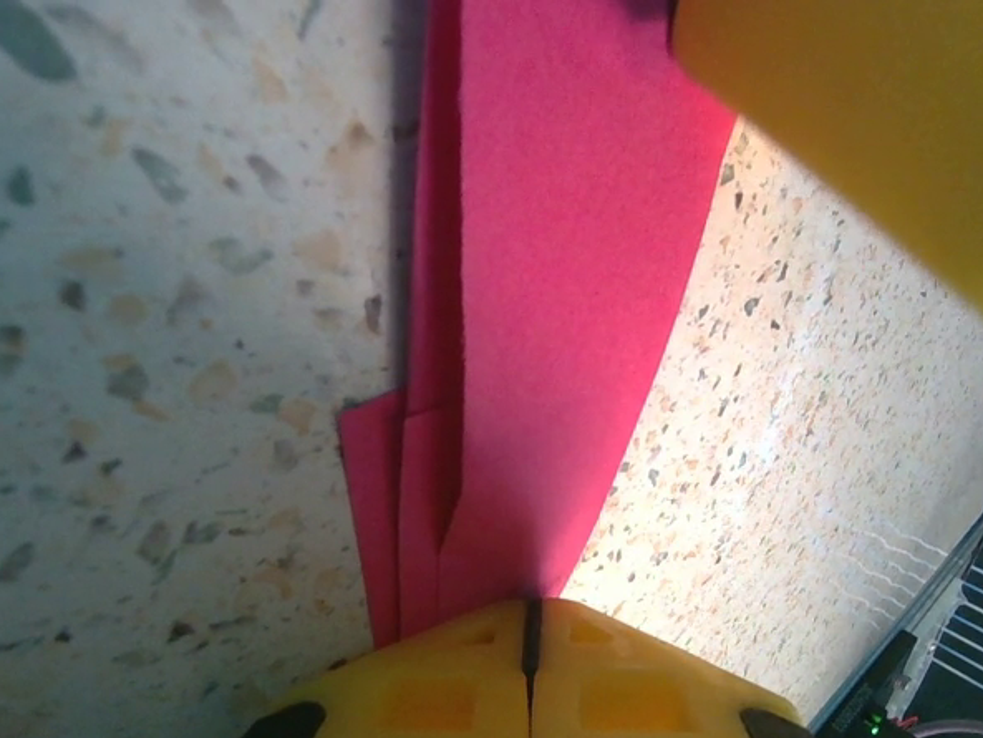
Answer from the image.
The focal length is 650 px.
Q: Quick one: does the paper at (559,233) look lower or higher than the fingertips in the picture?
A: higher
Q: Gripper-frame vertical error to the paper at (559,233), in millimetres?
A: up by 58
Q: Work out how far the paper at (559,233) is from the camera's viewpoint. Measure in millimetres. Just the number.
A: 65
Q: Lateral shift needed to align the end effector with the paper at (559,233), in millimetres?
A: right by 3
